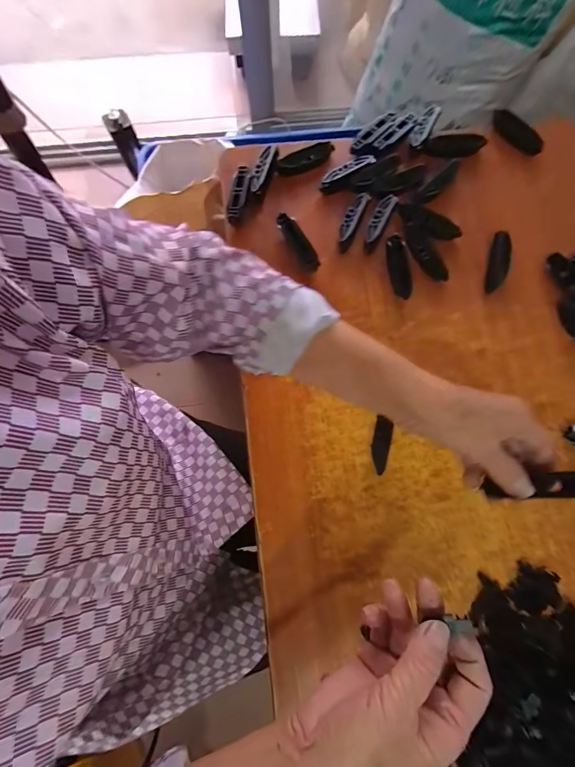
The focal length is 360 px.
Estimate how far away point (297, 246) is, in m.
0.41
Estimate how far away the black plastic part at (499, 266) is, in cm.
42.6
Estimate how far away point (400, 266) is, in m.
0.41
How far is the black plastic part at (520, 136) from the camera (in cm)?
47.9
